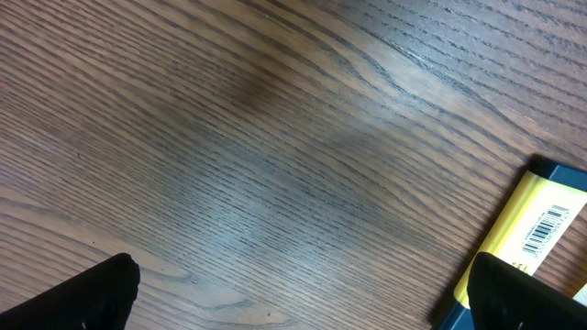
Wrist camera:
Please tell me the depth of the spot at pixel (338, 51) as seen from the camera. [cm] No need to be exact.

13

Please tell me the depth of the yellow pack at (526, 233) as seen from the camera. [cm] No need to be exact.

14

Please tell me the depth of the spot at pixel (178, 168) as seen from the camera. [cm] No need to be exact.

16

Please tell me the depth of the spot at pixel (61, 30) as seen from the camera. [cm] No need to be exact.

14

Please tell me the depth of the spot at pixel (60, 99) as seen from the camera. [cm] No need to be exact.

15

